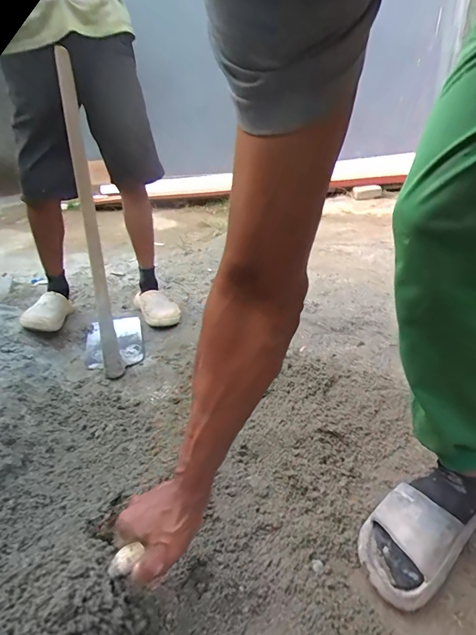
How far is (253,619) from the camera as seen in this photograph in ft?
1.663

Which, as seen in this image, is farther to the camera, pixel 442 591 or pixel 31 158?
pixel 31 158

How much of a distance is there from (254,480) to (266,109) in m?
0.629

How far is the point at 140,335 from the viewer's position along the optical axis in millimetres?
1234

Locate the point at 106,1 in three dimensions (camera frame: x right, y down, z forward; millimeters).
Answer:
(-382, -919, 1064)

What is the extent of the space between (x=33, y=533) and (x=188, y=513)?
1.131 feet

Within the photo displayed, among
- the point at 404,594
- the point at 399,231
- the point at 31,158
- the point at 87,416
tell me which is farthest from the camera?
the point at 31,158

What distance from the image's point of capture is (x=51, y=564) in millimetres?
456

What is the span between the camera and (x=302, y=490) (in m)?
0.652

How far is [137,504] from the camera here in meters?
0.462

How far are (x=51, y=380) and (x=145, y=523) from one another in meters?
0.725

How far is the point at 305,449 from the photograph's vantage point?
714 mm

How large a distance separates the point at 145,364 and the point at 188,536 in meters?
0.739

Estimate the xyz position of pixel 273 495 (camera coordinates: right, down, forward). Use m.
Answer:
(0.064, 0.321, 0.661)

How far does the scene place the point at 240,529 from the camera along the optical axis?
61.1 cm

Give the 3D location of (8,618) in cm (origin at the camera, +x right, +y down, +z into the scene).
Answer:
(-24.6, 32.3, 39.2)

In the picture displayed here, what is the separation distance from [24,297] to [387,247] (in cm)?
181.6

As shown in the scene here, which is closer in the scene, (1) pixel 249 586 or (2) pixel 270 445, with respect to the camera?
(1) pixel 249 586

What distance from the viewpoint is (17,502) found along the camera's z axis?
0.637 m

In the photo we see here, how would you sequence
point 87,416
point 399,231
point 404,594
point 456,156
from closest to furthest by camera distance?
1. point 456,156
2. point 399,231
3. point 404,594
4. point 87,416

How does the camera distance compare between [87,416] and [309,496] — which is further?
[87,416]

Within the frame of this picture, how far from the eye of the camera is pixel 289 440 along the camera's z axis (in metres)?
0.729

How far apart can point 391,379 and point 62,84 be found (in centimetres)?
110.4
